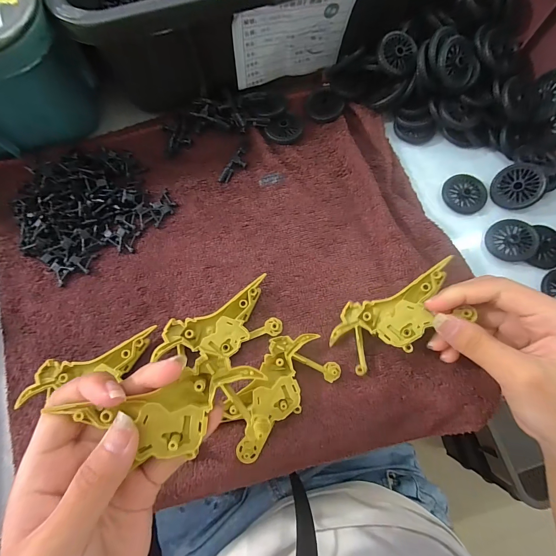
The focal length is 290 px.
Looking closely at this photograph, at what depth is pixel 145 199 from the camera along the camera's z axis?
0.865 ft

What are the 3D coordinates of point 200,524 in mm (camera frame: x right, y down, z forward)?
(-84, 267, 318)

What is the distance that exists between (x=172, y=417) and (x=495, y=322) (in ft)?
0.72

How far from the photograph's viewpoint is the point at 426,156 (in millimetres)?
283

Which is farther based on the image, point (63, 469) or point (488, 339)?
point (488, 339)

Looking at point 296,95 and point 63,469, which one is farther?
point 296,95

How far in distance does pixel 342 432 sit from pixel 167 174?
27.0 cm

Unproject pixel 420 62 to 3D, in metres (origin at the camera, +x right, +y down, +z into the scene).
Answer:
(0.119, -0.180, 0.246)

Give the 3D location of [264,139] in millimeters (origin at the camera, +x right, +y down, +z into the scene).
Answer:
(-13, -131, 278)

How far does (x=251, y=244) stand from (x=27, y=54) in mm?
202

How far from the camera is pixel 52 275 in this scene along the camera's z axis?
0.25 metres

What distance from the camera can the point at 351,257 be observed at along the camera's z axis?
0.26m

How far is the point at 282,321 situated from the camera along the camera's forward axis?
0.24 m

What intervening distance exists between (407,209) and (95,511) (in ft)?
0.92

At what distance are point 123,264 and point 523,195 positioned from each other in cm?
35.0

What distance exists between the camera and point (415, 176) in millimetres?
278

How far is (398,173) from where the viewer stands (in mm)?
272

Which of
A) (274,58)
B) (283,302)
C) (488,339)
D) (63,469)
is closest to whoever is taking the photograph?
(63,469)

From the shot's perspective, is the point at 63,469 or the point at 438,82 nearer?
the point at 63,469

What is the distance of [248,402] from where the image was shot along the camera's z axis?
0.22m

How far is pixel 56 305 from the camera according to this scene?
0.25 metres

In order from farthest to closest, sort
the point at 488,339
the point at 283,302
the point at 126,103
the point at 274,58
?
the point at 126,103
the point at 274,58
the point at 283,302
the point at 488,339

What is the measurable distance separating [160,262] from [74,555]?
0.19m
